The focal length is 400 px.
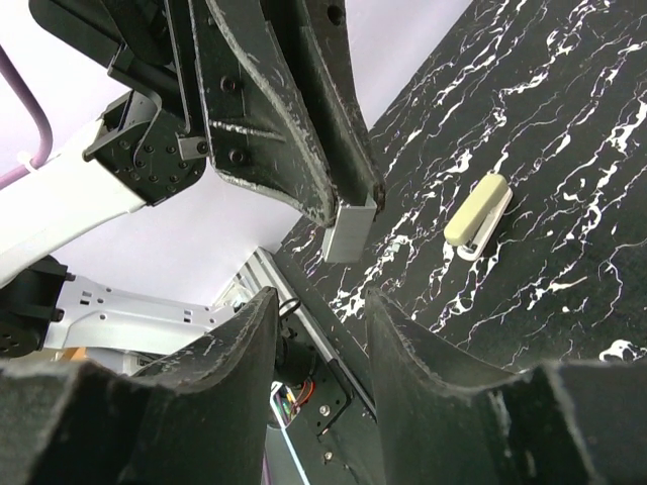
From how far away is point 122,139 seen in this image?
0.823ft

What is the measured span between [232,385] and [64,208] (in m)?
0.284

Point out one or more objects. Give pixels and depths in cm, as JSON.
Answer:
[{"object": "staples", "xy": [348, 228], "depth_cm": 13.0}]

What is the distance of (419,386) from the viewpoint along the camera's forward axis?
0.069 meters

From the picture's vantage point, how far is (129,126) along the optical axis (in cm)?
24.8

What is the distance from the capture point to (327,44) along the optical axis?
0.475ft

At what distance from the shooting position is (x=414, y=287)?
530mm

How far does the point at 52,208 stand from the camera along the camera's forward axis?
0.945 ft

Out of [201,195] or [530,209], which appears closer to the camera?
[530,209]

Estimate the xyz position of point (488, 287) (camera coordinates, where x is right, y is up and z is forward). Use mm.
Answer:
(189, -48, 462)

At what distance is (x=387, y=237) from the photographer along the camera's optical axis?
1.975ft

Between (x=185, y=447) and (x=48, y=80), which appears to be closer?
(x=185, y=447)

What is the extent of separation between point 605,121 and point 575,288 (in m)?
0.208

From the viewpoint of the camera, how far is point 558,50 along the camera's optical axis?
544mm

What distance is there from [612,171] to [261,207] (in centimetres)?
56.2

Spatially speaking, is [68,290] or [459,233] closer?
[68,290]

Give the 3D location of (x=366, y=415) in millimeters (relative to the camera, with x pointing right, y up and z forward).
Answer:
(49, -211, 493)

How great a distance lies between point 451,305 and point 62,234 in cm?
40.8
